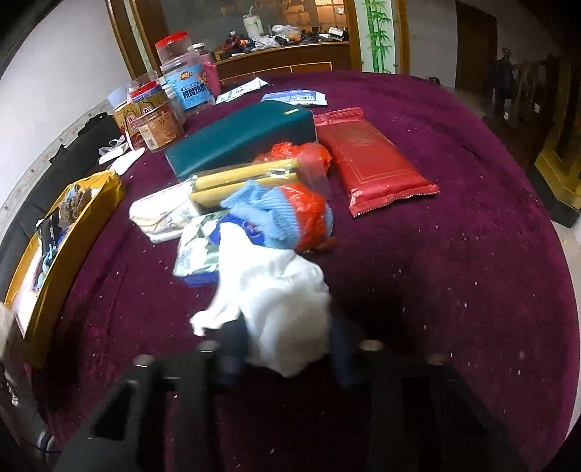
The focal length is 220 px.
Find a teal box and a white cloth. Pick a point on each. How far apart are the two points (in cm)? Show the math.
Teal box: pixel (235, 139), depth ≈ 17.9 cm
White cloth: pixel (279, 291), depth ≈ 9.9 cm
Difference across the image ≈ 12.1 cm
Depth difference = 17.9 - 9.9 = 8.0 cm
Total distance = √(difference across the image² + depth difference²) = √(12.1² + 8.0²) = 14.5 cm
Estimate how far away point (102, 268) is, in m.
0.187
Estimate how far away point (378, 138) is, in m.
0.195
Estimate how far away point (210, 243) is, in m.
0.144
